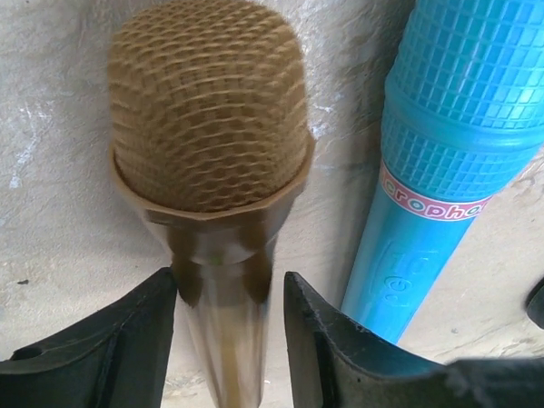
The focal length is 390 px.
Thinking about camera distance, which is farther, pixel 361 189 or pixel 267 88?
pixel 361 189

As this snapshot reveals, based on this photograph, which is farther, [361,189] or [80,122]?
[361,189]

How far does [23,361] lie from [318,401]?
0.05m

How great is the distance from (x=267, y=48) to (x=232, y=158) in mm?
21

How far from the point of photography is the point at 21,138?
0.10m

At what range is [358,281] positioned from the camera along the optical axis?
0.17 m

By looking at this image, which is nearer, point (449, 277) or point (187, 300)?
point (187, 300)

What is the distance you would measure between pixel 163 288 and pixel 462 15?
0.342ft

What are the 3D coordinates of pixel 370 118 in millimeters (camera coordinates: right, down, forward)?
(34, -29, 137)

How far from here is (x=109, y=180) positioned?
0.12 m

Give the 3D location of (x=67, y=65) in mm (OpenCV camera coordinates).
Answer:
(-52, -35, 96)

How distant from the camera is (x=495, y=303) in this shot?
28.7 centimetres

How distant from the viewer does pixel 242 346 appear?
0.481ft

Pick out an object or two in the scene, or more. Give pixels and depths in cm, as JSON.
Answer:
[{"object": "gold microphone", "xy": [210, 126], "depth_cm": 7.0}]

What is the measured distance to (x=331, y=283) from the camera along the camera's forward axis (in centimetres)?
20.3

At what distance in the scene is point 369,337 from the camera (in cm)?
8.5

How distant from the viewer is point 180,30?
0.07 metres

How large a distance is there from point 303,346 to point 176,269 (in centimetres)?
4.4
